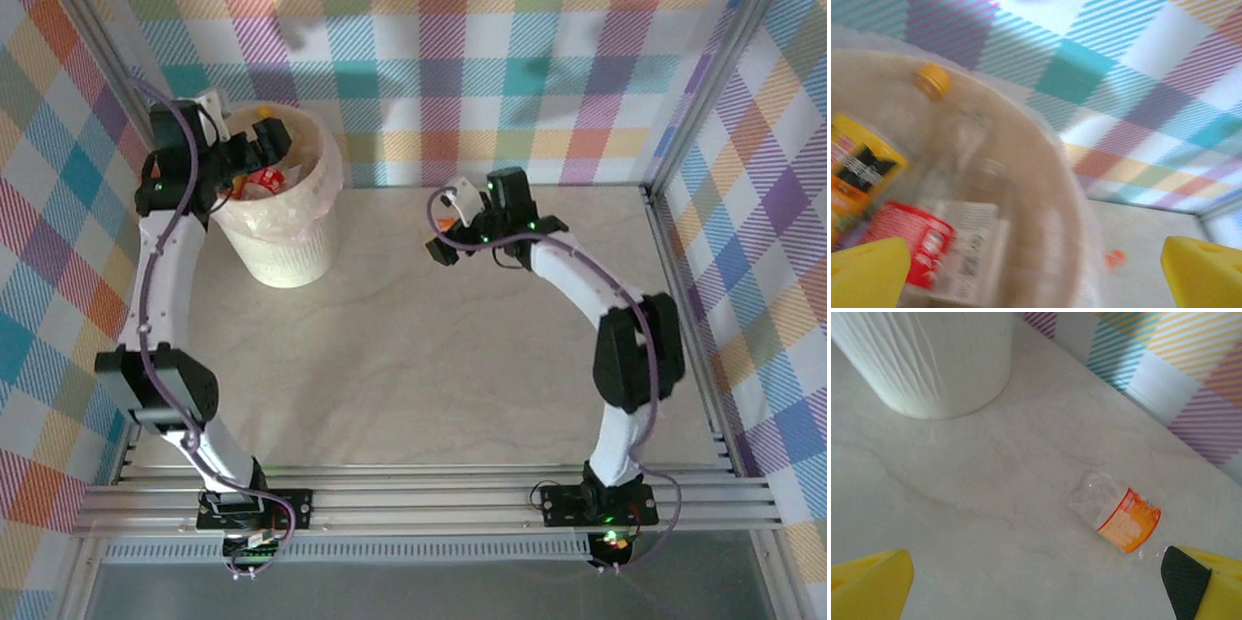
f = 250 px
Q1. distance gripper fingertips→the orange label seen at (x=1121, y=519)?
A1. approx. 0.177 m

